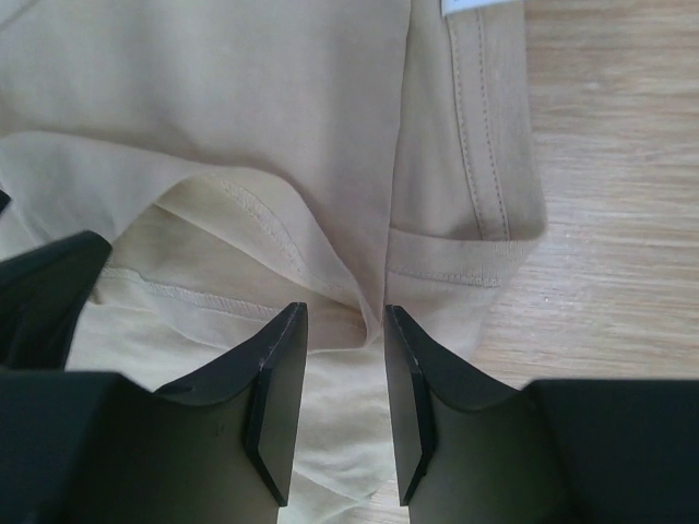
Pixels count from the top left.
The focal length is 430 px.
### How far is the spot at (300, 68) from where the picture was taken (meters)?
0.157

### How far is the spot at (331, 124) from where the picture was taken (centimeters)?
16.2

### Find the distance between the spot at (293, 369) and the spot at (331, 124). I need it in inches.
3.7

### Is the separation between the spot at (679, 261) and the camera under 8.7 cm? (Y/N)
N

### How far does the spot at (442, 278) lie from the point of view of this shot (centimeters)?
16.5

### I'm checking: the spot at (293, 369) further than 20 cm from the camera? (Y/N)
N

